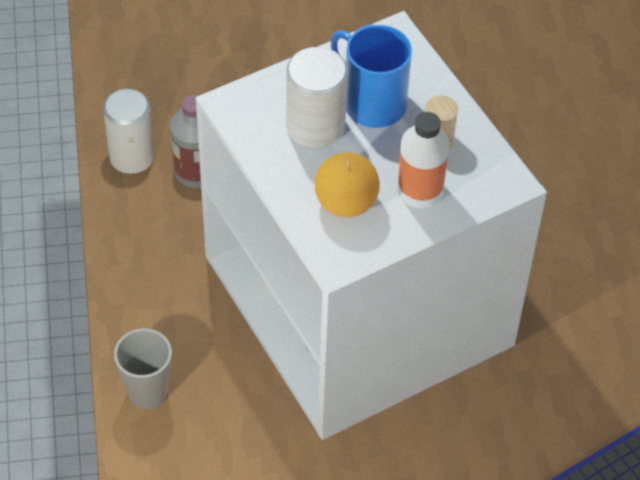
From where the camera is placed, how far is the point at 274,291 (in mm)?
2230

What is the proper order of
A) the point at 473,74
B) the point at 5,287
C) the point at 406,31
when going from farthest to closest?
the point at 5,287
the point at 473,74
the point at 406,31

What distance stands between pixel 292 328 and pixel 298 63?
0.46m

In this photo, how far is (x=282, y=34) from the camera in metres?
2.73

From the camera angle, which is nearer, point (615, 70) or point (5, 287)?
point (615, 70)

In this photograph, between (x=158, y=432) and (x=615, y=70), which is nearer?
(x=158, y=432)

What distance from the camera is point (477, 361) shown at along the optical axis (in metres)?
2.38

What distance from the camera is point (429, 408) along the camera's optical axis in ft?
7.70

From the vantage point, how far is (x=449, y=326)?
2.25 m

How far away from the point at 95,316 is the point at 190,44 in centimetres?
51.5

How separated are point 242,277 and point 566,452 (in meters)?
0.51

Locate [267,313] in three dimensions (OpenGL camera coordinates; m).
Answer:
(-0.073, -0.102, -2.413)

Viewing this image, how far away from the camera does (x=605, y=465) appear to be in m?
2.28

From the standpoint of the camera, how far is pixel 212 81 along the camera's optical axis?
266.7cm

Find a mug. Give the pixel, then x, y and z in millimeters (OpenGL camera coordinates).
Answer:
[376, 89], at (68, 182, -2105)

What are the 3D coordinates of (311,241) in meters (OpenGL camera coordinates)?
(-0.010, -0.002, -2.066)

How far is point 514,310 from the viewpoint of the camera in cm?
232.0

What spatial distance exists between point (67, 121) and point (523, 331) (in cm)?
166.8
